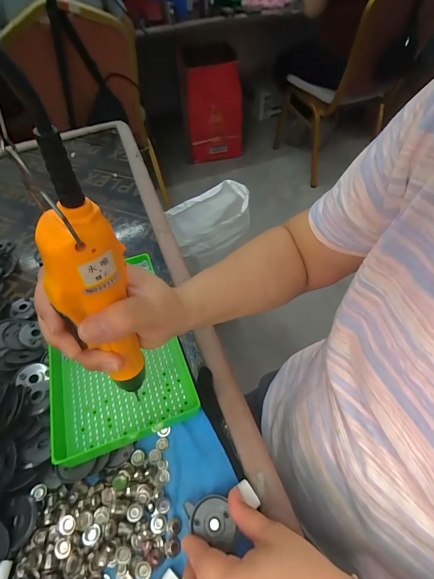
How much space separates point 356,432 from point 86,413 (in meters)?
0.28

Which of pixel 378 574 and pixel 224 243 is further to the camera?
pixel 224 243

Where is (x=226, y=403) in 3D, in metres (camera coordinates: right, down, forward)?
(0.010, 0.131, 0.337)

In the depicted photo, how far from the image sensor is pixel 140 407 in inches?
12.99

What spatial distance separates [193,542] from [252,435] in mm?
108

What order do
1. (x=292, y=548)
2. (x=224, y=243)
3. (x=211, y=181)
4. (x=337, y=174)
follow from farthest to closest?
1. (x=211, y=181)
2. (x=337, y=174)
3. (x=224, y=243)
4. (x=292, y=548)

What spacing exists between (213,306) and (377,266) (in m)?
0.14

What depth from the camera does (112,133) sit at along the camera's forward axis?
766 millimetres

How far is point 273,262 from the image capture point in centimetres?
31.5

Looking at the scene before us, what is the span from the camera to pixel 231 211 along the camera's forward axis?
78.0 centimetres

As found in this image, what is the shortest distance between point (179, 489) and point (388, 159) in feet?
1.18

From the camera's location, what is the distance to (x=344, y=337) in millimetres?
292

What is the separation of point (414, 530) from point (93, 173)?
753 mm

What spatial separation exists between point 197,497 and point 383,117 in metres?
2.26

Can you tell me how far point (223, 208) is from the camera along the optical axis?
0.77 metres

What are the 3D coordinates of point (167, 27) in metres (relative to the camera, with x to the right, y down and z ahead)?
(-0.281, -1.476, 1.654)

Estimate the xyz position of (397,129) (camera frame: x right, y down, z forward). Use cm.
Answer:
(14.8, -13.1, 23.9)

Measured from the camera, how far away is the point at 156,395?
33.8 centimetres

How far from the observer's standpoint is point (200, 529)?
261 mm

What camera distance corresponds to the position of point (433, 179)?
20.4 centimetres

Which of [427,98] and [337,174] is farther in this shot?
[337,174]

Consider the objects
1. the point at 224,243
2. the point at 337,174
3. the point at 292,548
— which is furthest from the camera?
the point at 337,174

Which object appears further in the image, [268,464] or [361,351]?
[268,464]
